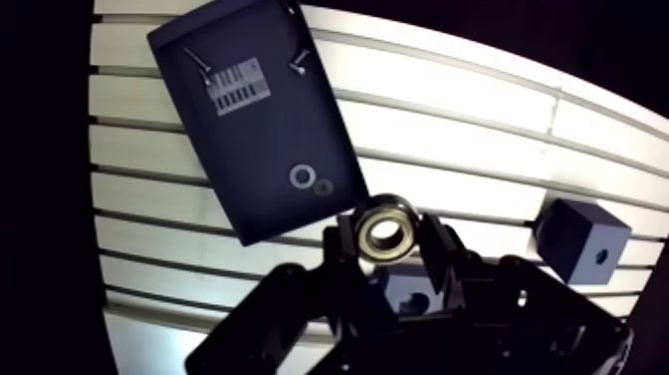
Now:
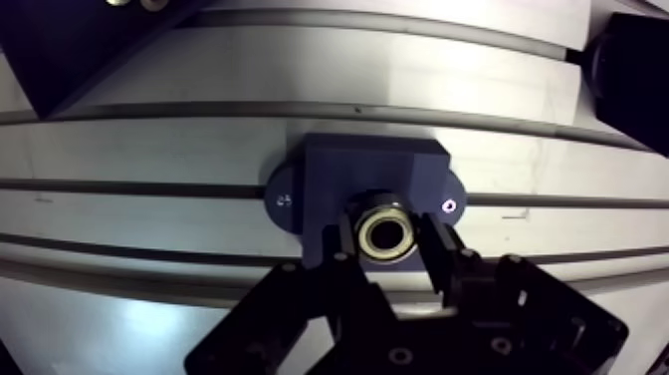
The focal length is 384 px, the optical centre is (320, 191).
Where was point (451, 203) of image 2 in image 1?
hidden
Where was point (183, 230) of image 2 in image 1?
hidden
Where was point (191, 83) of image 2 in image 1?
hidden
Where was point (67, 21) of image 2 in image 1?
[258, 186]
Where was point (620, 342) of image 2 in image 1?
on the gripper
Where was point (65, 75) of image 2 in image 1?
[251, 216]
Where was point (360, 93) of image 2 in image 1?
hidden
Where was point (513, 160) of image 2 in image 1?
hidden
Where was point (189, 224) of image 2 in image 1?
hidden
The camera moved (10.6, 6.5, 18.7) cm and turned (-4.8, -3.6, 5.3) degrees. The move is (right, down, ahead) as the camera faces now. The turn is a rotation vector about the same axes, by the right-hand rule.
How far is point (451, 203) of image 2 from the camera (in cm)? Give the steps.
Same point in image 1: hidden, so can't triangulate
Depth ≈ 21.9 cm
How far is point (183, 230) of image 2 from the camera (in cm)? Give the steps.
Same point in image 1: hidden, so can't triangulate
Depth ≈ 23.4 cm
